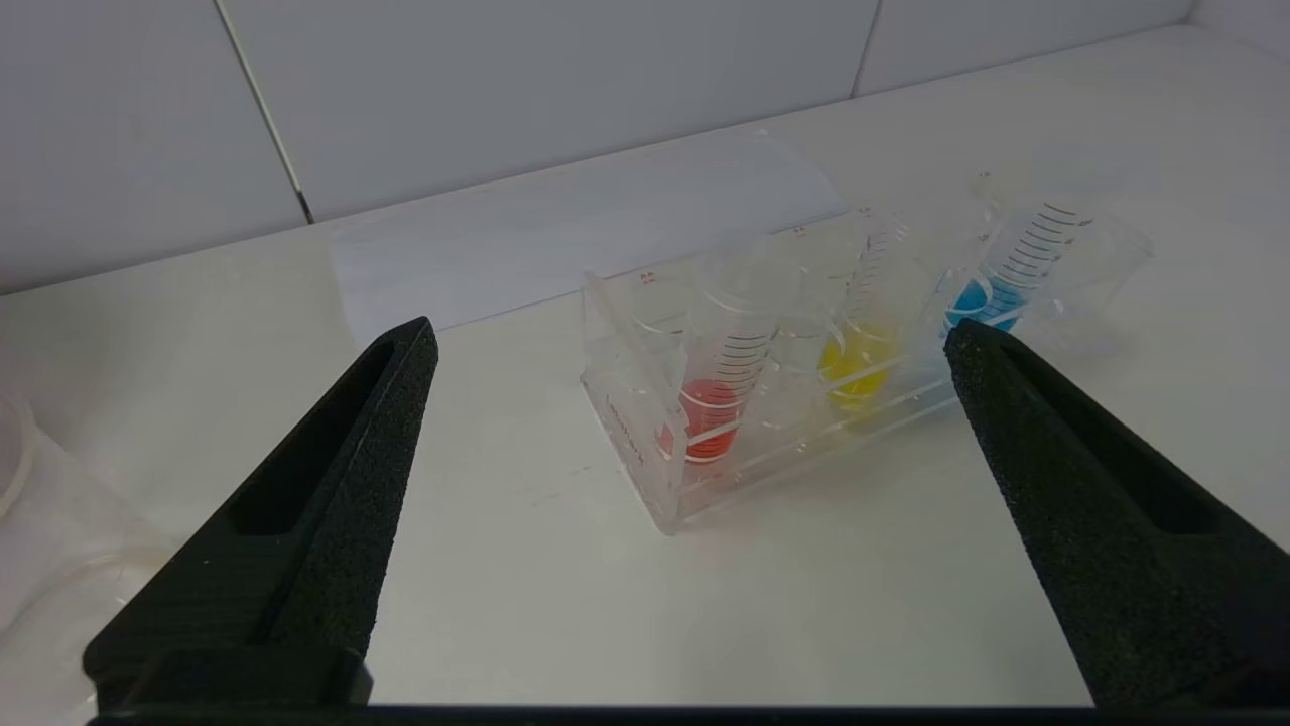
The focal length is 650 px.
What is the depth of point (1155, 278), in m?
0.39
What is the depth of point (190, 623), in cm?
6.3
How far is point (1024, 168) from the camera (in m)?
0.45
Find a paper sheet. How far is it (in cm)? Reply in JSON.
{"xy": [481, 250], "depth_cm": 36.6}
